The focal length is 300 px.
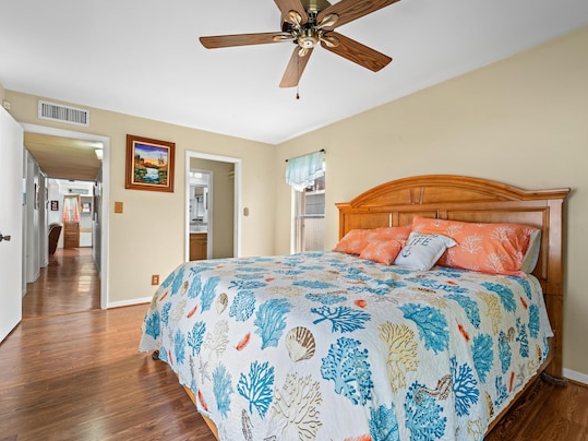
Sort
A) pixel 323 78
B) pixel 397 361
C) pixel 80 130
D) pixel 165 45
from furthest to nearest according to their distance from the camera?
1. pixel 80 130
2. pixel 323 78
3. pixel 165 45
4. pixel 397 361

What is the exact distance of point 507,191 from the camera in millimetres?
2297

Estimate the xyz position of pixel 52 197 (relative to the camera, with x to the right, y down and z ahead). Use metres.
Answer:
(-8.35, -0.82, 10.15)

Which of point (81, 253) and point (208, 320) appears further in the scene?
point (81, 253)

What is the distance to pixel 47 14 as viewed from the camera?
1.92 m

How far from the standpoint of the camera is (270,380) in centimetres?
104

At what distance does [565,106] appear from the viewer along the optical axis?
2090mm

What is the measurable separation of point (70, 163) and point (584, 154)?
750 cm

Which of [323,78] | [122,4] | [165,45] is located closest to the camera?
[122,4]

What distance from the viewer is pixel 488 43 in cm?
221

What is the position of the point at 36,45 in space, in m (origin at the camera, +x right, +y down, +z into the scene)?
(-2.00, -1.36, 2.27)

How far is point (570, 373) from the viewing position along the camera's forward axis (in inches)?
81.6

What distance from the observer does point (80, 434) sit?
4.74 feet

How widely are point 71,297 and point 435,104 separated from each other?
494cm

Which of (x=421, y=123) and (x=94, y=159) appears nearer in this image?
(x=421, y=123)

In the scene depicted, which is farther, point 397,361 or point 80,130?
point 80,130

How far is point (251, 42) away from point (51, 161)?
5.81 meters

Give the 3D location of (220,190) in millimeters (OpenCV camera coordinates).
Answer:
(-1474, -605, 5942)

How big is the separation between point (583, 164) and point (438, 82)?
1341 millimetres

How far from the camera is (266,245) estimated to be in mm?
4988

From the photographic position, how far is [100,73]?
268 centimetres

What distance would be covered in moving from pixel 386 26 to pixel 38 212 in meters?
6.80

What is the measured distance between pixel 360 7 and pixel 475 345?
1685 millimetres
